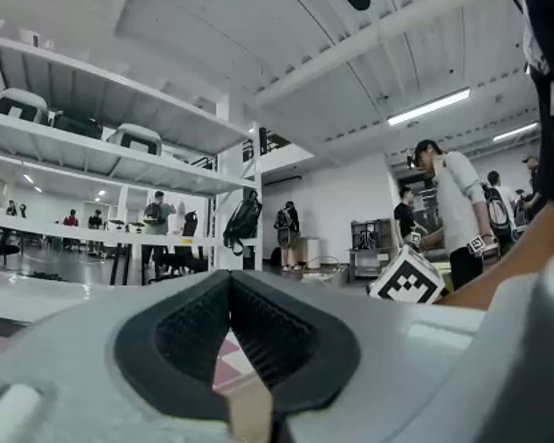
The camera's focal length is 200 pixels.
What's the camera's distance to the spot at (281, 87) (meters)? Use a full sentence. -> The estimated depth of the spot at (281, 87) from the camera is 2.214 meters.
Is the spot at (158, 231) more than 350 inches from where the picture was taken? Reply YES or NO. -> NO
